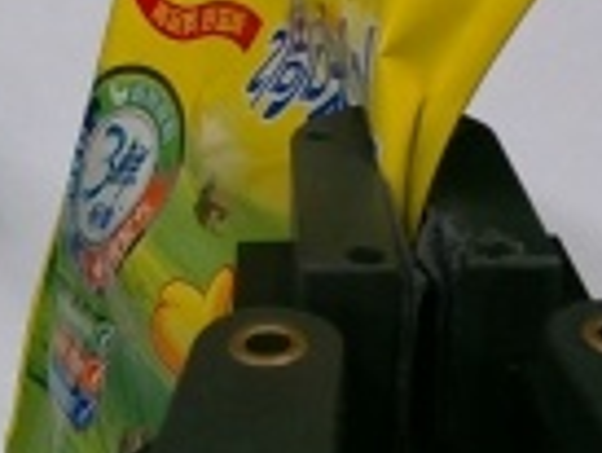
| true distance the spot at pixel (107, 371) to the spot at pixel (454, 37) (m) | 0.106 |
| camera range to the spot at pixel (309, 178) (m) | 0.090 |
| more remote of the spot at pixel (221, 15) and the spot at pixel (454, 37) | spot at pixel (221, 15) |
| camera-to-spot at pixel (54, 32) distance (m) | 0.420 |
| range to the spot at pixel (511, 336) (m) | 0.080 |
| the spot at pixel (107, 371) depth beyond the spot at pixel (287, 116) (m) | 0.048 |
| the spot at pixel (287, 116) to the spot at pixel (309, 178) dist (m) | 0.035 |
